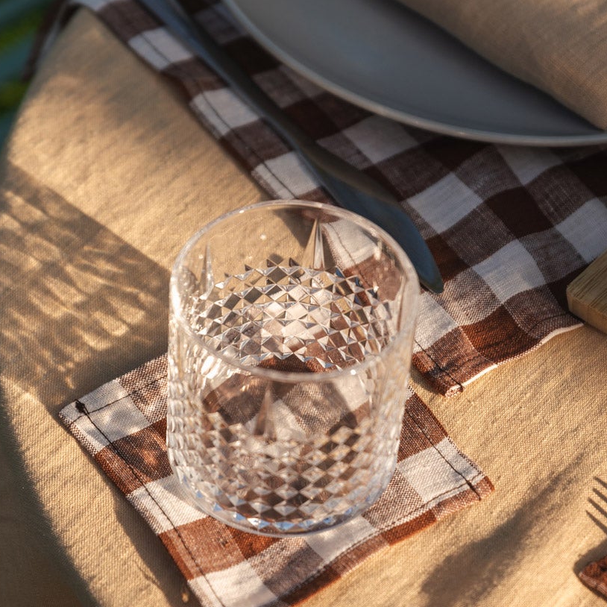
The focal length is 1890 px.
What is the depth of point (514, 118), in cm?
73.6
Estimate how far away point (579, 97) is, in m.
0.719
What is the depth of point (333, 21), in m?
0.774
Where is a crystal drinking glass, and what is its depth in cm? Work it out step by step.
Location: (288, 364)
Edge pixels: (271, 533), (304, 203)
Size in pixels = sqrt((304 - 271)**2 + (533 - 203)**2) = 332 px
Actual size ~ 10.9 cm
Distance = focal length * actual size / size in pixels = 1890 * 10.9 / 332 = 62.1 cm
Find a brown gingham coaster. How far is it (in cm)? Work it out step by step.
Location: (261, 558)
Edge pixels: (60, 417), (491, 490)
Size in pixels = sqrt((491 - 60)**2 + (490 - 417)**2) = 437 px
Actual size ~ 14.6 cm
Distance = focal length * actual size / size in pixels = 1890 * 14.6 / 437 = 63.1 cm
